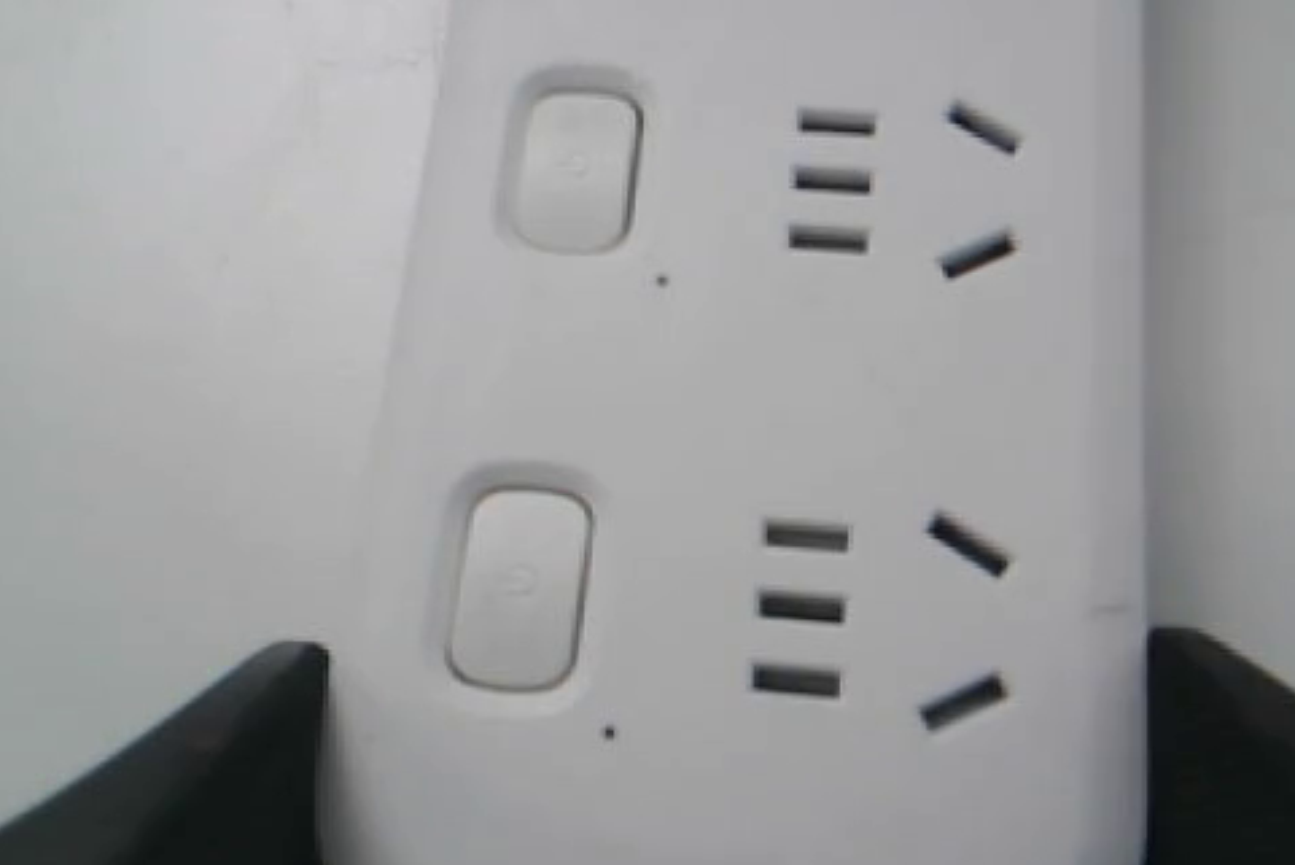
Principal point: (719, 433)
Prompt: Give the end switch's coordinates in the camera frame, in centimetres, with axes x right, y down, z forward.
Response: [-1.6, 1.2, 10.8]

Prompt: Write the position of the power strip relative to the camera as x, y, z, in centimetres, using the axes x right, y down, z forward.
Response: [0.3, -0.4, 11.1]

